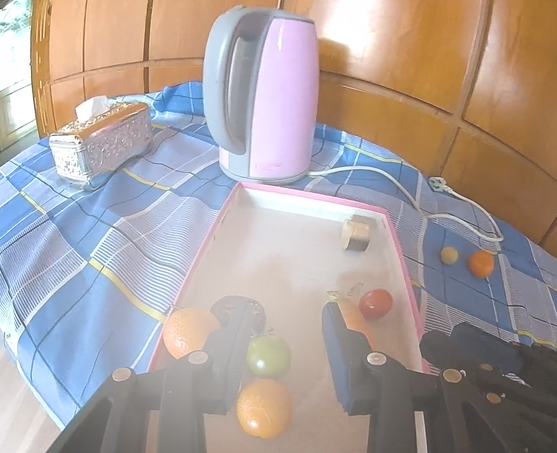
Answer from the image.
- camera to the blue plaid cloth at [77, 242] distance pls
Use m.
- 0.240 m
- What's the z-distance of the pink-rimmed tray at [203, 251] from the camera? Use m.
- 0.220 m
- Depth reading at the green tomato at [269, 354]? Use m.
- 0.149 m
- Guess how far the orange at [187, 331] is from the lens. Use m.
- 0.141 m
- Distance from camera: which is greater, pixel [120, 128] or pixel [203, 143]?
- Pixel [203, 143]
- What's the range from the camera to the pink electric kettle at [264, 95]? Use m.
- 0.281 m
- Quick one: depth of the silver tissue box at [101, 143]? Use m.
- 0.313 m
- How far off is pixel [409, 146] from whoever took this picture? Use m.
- 0.458 m
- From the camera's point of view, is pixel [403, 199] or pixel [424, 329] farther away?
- Pixel [403, 199]
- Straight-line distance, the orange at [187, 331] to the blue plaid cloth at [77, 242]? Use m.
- 0.215 m
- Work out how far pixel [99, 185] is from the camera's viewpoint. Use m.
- 0.335 m
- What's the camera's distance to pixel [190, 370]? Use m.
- 0.068 m
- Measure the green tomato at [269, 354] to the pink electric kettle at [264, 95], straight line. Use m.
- 0.273 m
